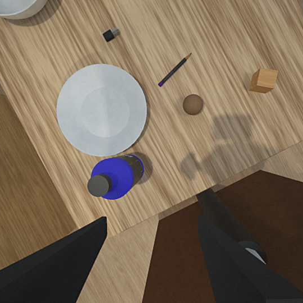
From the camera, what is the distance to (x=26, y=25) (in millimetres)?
421

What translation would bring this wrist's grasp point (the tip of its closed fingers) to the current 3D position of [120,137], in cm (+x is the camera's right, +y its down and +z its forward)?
(-7.0, -8.2, 27.1)

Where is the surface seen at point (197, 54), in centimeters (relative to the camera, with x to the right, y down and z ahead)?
(10.3, -21.4, 37.1)

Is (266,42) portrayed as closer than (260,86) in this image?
No

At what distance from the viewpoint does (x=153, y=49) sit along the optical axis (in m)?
0.384

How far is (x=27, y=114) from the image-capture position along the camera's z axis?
0.429 metres

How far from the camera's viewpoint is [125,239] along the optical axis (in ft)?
3.614

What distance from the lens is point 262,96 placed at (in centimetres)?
35.6

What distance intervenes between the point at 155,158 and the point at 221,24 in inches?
12.90

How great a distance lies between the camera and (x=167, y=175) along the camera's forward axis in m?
0.390

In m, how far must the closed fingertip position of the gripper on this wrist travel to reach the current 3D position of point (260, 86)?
0.351

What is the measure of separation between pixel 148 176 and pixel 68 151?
0.196 metres

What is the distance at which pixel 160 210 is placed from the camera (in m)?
0.395

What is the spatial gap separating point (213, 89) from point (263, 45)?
0.142m

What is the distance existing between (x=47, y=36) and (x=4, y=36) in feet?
0.338

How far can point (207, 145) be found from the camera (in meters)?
0.375

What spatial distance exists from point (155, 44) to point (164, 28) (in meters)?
0.039

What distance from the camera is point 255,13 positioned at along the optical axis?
352mm

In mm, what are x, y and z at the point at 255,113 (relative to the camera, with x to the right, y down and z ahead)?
(229, -83, 359)

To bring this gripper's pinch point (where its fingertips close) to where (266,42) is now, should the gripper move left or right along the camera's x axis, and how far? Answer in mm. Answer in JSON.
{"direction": "right", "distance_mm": 249}

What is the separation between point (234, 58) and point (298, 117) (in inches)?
7.47

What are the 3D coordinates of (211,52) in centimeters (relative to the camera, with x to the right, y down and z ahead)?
(13.2, -21.7, 36.7)
